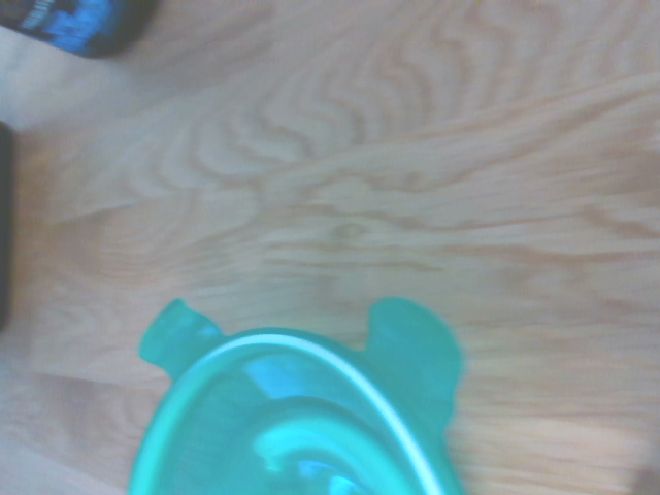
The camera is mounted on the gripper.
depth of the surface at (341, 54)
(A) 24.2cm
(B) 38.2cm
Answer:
A
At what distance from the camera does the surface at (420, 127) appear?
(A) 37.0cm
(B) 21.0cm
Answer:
B
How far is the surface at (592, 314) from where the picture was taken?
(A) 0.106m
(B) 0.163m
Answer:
B
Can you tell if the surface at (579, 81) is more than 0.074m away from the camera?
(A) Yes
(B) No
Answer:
A
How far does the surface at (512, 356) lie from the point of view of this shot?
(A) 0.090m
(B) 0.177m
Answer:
B
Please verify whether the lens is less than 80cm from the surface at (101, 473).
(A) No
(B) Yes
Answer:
B
